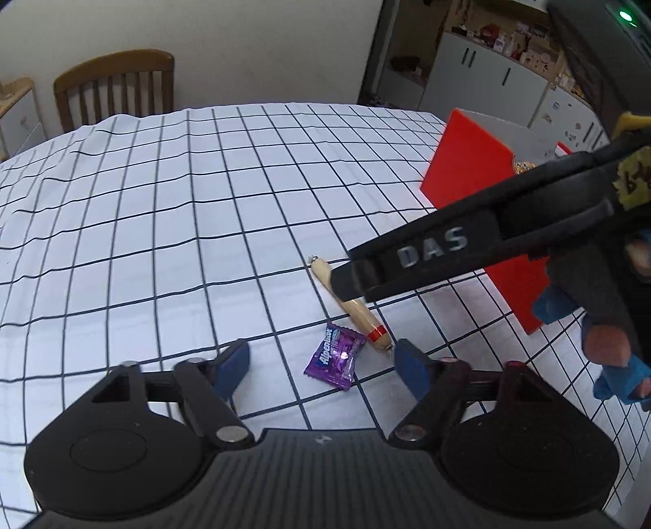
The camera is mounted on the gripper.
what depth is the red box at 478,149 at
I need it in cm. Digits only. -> 24.2
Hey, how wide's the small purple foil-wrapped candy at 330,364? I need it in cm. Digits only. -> 2.4
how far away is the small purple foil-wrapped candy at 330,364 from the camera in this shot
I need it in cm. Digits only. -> 17.9
